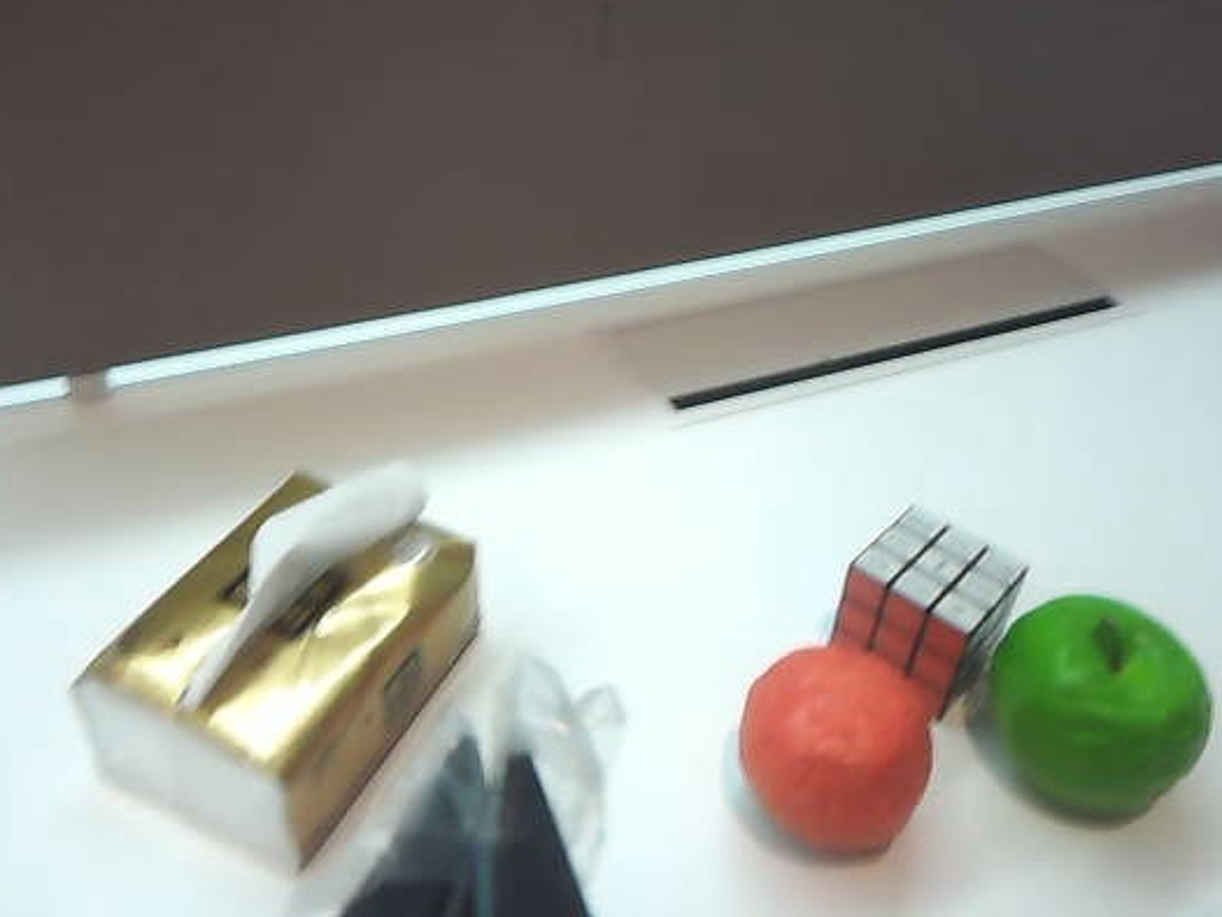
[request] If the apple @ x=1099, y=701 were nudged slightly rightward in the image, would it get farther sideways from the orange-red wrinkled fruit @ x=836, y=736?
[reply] Yes
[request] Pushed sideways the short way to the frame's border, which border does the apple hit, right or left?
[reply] Right
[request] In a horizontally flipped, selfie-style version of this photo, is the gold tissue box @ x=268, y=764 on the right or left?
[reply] Right
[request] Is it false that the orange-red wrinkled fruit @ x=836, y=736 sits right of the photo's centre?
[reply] No
